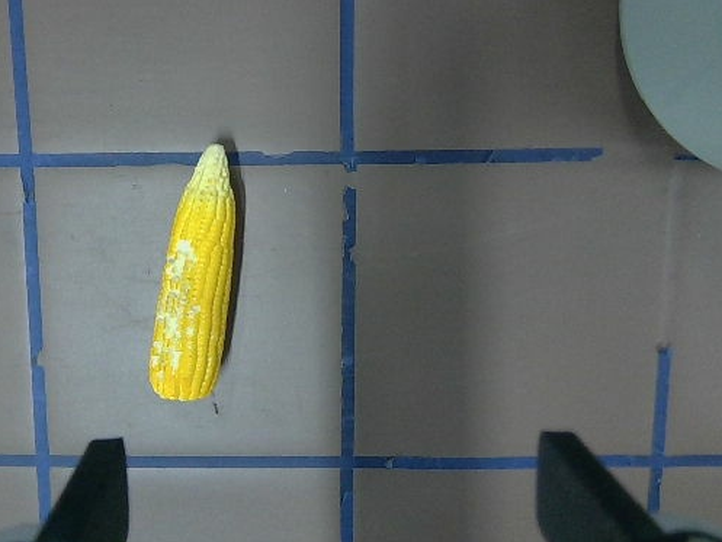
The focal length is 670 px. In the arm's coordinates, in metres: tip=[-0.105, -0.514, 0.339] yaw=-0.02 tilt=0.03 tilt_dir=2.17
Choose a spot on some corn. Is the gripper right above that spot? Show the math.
Corn: at (195, 295)
Where the gripper would land: (301, 244)
Offset right in the image ≈ -0.074 m
Offset up in the image ≈ -0.028 m
Image right, in the arm's axes = (cos(yaw), sin(yaw)) = (cos(-0.02), sin(-0.02)) = (1.000, -0.020)
Image up, in the arm's axes = (-sin(yaw), cos(yaw)) = (0.020, 1.000)
Move = offset right × image right + offset up × image up = -0.074 × (1.000, -0.020) + (-0.028) × (0.020, 1.000) = (-0.075, -0.027) m
Goal = tip + move = (-0.105, -0.514) + (-0.075, -0.027) = (-0.180, -0.541) m
Length of the move = √((-0.075)² + (-0.027)²) = 0.080 m
Lined up (within 0.02 m)? 0.080 ≥ 0.02, so no
